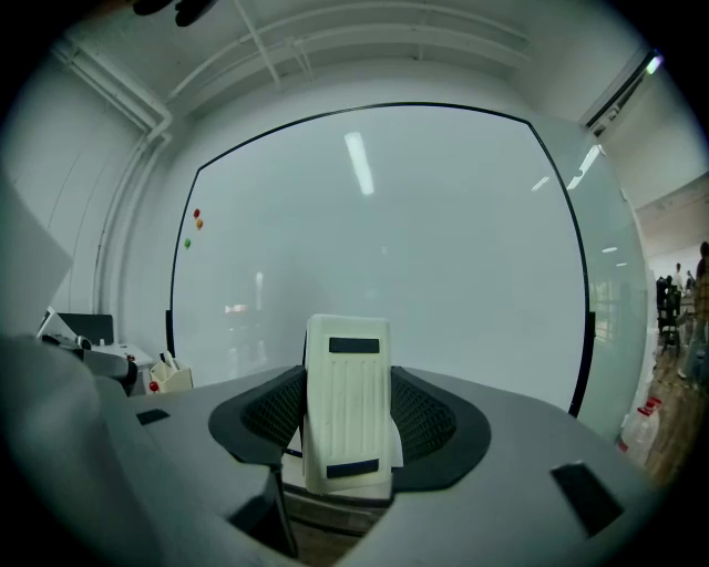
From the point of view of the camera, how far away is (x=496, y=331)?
23.6cm

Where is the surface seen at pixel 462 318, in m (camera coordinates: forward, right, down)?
(0.251, 0.183, 0.057)

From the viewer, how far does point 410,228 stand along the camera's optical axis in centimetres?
28.2

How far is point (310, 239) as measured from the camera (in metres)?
0.32

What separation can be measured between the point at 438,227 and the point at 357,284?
0.582ft

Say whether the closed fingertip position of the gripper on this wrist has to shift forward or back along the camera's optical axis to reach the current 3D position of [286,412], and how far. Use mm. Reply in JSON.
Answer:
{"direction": "back", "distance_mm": 36}

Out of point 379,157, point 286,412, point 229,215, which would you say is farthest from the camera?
point 229,215

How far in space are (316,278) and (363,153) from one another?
0.29m

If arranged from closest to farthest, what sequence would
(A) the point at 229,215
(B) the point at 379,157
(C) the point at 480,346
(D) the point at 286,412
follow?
(D) the point at 286,412 < (C) the point at 480,346 < (B) the point at 379,157 < (A) the point at 229,215

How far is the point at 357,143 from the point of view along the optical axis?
12.67 inches

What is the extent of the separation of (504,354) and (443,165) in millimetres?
386

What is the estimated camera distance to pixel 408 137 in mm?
300

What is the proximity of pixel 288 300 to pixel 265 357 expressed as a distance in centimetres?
13.4

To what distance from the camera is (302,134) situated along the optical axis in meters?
0.36

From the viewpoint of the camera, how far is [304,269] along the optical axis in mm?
313

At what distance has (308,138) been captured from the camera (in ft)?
1.15

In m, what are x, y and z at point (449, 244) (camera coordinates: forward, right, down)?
(0.266, 0.167, -0.071)

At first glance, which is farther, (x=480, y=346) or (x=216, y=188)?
(x=216, y=188)

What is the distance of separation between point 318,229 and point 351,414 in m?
0.30

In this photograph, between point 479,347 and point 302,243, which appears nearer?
point 479,347

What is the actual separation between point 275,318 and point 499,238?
0.46 metres

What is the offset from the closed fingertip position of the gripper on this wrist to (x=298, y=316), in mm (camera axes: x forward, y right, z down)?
(199, -97, 6)

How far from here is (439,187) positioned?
0.913 feet

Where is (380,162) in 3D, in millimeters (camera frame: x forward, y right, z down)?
(306, 57, -259)

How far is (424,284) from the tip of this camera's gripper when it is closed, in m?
0.21

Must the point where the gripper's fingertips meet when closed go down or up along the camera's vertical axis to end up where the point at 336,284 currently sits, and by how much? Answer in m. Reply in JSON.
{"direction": "up", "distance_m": 0.054}

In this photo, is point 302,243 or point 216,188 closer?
point 302,243
